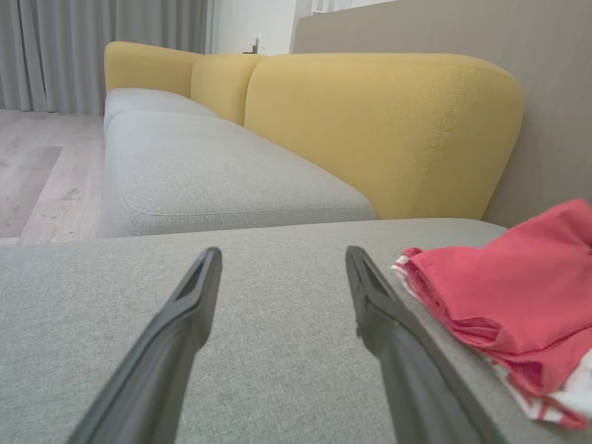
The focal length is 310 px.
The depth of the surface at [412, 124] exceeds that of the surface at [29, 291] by 0.477 m.
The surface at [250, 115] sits 1.479 m from the camera.
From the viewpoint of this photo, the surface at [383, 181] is 0.769 m away.
